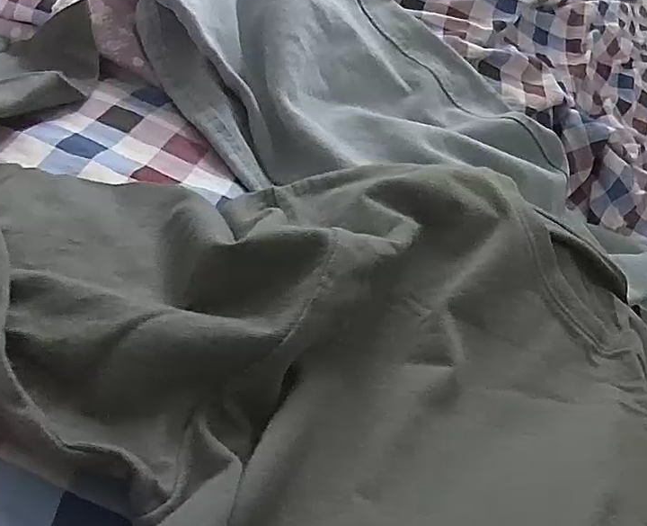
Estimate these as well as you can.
The lighter grey-blue garment at <303, 48> is less than 50 centimetres from camera, true?

Yep.

Do you think the point at <199, 156> or the dark grey T-shirt at <412, 416> is closer to the camera?

I'd say the dark grey T-shirt at <412, 416>.

Please determine how far apart the lighter grey-blue garment at <303, 48> and the dark grey T-shirt at <412, 416> are.

Somewhere around 29.0 centimetres.

Can you estimate how far the point at <525, 58> is from the point at <305, 330>?

The distance is about 46.2 centimetres.

What's the distance to the point at <52, 353> from the camera position?

That's 16.1 centimetres.

